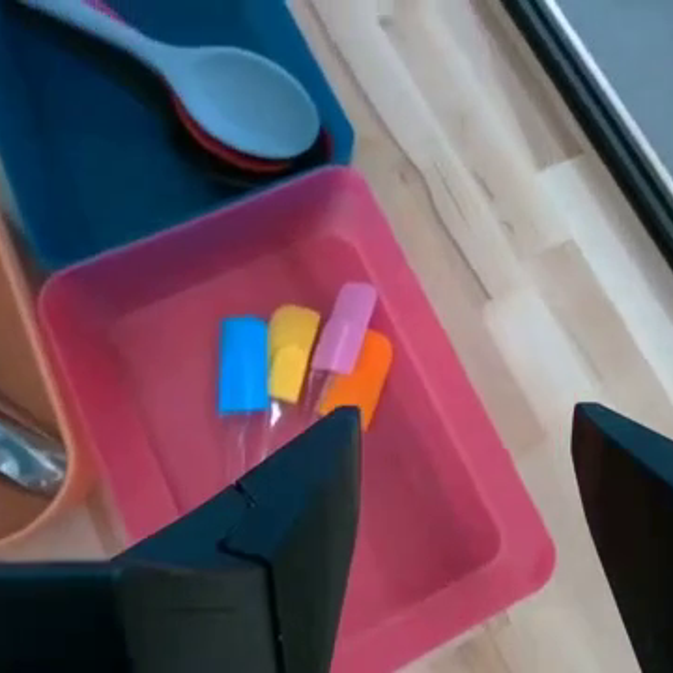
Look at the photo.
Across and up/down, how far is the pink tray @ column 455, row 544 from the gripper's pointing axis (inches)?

The in-plane displacement from the gripper axis to the pink tray @ column 455, row 544 amounts to 0.4 inches right and 7.6 inches down.

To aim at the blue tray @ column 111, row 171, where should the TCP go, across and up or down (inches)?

Move 8.6 inches left and 0.5 inches up to align with the blue tray @ column 111, row 171.

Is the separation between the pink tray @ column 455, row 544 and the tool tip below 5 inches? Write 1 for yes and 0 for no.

0

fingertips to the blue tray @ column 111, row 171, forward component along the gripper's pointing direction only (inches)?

About 12.6 inches, forward only.

